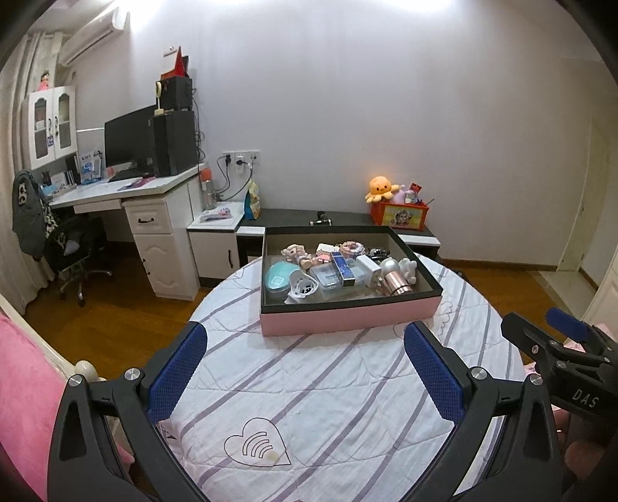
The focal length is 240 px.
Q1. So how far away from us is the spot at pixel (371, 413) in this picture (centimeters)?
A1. 22.0 cm

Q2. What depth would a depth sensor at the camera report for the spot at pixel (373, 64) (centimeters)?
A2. 104.1 cm

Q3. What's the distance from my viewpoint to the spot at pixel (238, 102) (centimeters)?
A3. 120.7 cm

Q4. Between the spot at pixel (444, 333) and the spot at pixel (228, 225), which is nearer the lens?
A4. the spot at pixel (444, 333)

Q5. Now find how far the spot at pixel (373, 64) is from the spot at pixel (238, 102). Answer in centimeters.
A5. 85.7 cm

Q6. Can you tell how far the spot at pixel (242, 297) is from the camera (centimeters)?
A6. 38.7 cm

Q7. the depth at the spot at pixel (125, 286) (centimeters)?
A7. 138.8 cm

